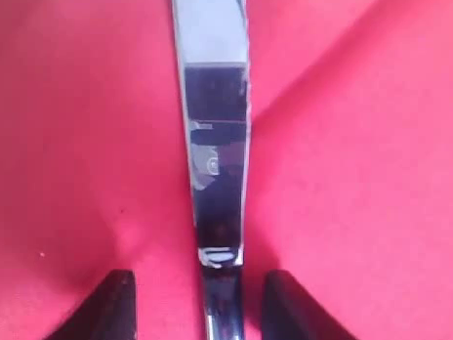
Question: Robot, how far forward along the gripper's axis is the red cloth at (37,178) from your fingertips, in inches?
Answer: Approx. 0.4 in

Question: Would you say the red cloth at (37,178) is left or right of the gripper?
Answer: Left

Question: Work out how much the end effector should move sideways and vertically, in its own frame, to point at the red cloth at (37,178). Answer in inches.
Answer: Left by 1.5 in; up by 1.1 in

